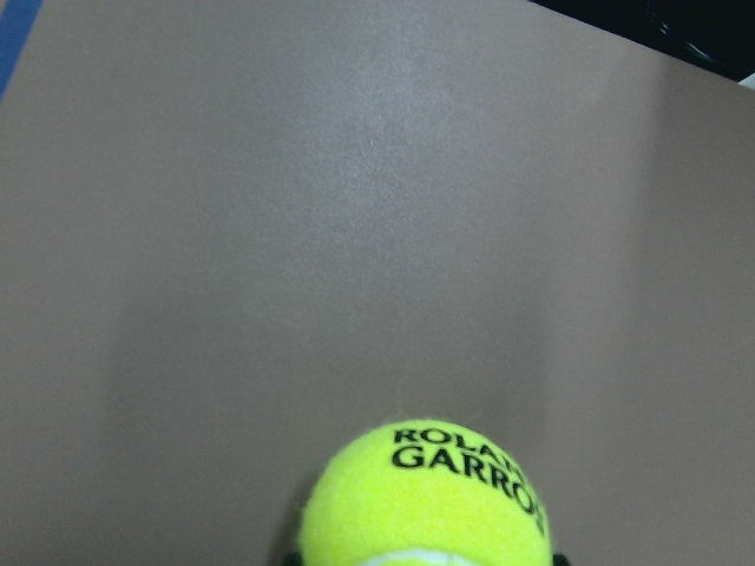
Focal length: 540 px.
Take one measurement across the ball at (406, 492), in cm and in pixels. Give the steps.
Real span ~ 6.2 cm
Opposite edges: (312, 492), (534, 492)
Span in pixels = 534 - 312 = 222 px
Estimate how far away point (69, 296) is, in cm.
17.3
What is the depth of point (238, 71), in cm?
19.6
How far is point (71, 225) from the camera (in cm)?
17.7
